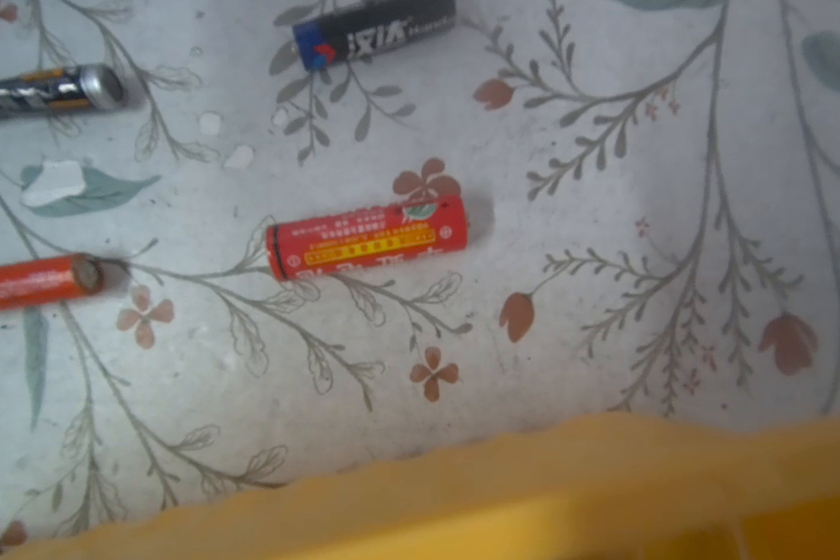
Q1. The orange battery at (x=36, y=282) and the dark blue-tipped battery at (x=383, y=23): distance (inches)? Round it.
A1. 4

